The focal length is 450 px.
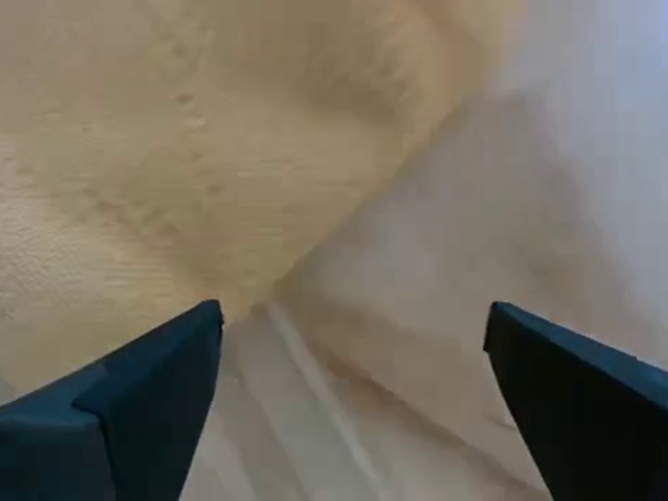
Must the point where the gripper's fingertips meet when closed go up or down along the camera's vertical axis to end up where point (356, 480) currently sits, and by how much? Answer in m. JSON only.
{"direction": "down", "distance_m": 0.055}

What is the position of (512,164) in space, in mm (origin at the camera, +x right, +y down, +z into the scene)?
(58, -28, 147)

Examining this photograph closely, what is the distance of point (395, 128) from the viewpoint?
14.8 cm

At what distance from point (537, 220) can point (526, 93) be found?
0.136 feet

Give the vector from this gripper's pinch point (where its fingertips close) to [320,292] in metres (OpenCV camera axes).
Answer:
(-0.013, -0.005, 0.036)

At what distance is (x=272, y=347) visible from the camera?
0.476 ft

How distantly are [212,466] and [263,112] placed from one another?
4.59 inches

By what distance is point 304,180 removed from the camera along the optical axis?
147 mm

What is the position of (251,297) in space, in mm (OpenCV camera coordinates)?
(-27, 15, 146)

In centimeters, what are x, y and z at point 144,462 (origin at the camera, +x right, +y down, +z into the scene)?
(-2.9, 3.2, 6.8)

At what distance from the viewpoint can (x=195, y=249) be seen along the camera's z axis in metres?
0.147

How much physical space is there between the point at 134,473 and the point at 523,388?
0.072m

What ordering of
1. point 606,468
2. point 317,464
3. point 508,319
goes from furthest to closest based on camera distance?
point 317,464, point 508,319, point 606,468

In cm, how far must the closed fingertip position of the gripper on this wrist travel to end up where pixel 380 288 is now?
3.7

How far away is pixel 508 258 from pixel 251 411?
0.096 m

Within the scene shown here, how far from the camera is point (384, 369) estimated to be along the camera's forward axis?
144 millimetres

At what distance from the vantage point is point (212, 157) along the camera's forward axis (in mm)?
147

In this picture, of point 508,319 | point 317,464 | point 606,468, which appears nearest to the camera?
point 606,468

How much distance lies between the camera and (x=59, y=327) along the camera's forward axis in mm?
146

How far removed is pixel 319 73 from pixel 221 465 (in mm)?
132

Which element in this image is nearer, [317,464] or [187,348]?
[187,348]

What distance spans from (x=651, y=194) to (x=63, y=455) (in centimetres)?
16.9

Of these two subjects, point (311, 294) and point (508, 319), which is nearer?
point (508, 319)

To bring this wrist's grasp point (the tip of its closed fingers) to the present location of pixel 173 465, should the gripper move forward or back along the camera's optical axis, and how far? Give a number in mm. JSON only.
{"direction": "back", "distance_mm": 31}

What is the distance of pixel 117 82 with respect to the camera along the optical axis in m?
0.148

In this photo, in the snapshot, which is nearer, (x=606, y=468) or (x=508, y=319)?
(x=606, y=468)

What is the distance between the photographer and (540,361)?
85 mm
